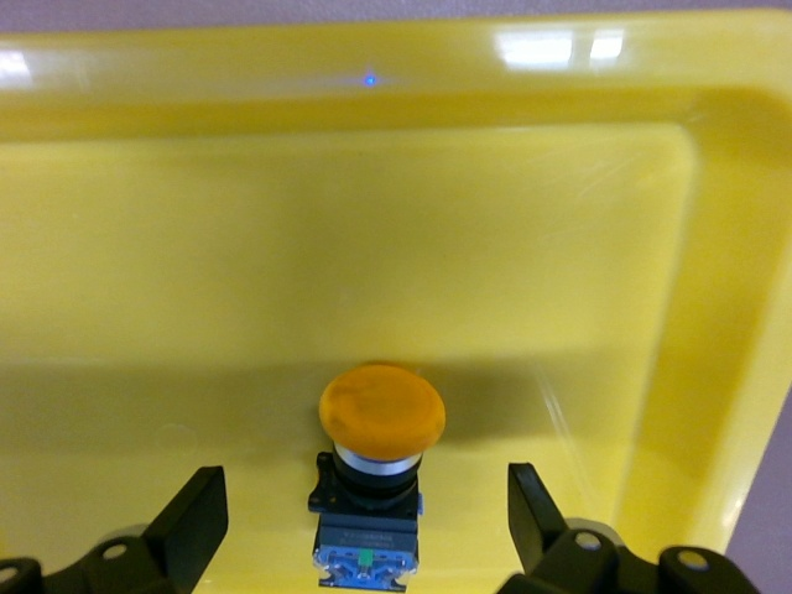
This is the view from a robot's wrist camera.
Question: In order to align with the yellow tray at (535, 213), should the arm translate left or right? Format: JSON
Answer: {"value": "right"}

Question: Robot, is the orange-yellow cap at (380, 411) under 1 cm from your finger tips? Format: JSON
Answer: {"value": false}

